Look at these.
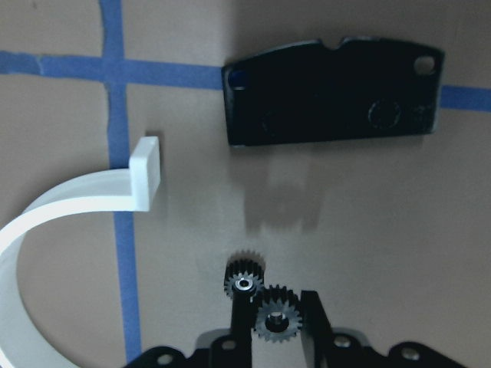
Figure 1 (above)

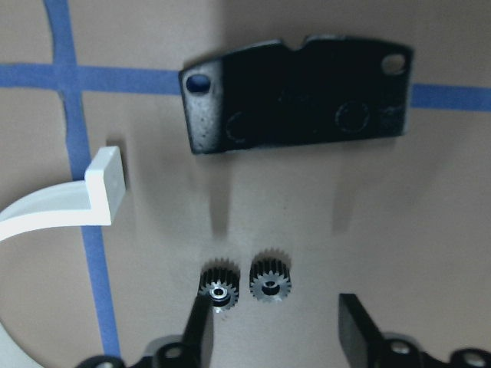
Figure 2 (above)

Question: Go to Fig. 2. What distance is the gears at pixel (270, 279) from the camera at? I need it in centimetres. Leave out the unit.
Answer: 18.2

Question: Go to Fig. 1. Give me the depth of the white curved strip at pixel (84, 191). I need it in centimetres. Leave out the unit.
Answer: 15.7

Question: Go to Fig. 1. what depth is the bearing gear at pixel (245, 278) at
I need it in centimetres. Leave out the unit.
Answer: 18.7

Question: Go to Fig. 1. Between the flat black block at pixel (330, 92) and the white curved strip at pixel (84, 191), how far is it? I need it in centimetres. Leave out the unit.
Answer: 11.4

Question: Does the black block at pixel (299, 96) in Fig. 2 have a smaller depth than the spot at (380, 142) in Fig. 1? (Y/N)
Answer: Y

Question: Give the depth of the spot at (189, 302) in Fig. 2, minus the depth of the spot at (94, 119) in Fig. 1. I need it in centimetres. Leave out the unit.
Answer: 3.8

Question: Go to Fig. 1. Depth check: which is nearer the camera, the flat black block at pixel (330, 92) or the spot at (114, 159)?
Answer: flat black block at pixel (330, 92)

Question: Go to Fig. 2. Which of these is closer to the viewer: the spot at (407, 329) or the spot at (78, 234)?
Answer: spot at (78, 234)

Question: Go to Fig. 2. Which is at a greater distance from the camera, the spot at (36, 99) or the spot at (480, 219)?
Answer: spot at (480, 219)

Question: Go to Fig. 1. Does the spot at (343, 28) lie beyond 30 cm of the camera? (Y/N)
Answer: N

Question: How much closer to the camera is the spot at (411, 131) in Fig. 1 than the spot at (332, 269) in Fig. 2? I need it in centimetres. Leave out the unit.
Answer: 3.8

